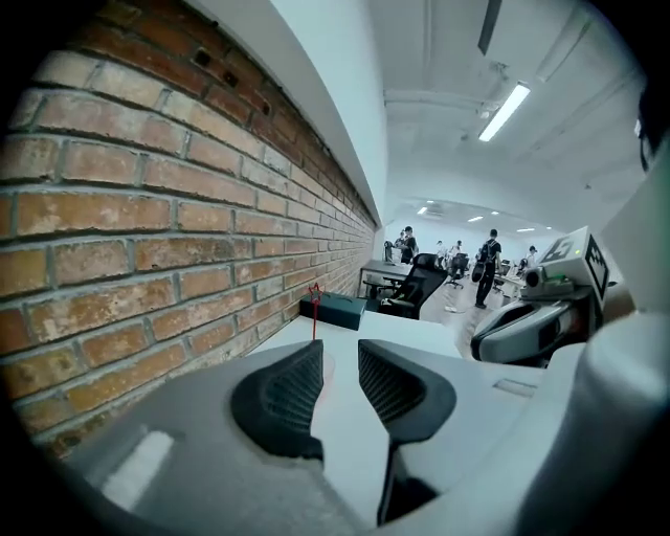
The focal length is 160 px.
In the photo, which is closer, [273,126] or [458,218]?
[273,126]

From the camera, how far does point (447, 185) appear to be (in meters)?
2.35

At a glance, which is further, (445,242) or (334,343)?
(445,242)

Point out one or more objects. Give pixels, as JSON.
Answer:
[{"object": "stick", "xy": [314, 327]}]

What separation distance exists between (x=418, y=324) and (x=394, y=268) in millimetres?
1599

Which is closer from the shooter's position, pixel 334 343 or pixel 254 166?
pixel 254 166

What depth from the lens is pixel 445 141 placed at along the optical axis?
6.733 ft

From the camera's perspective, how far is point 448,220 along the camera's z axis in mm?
3926

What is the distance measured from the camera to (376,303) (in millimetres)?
1517

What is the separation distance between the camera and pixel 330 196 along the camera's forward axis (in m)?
0.73

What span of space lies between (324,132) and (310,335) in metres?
0.68

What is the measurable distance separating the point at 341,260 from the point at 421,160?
278.1cm

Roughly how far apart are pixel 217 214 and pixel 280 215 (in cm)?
19.1

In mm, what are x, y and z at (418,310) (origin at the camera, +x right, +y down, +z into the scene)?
(738, 401, 1301)

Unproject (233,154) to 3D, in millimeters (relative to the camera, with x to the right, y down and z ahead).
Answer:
(-201, -221, 242)

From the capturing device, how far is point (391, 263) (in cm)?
268.8

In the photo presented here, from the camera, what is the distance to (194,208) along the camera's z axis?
20.1cm

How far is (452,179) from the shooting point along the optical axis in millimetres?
2287
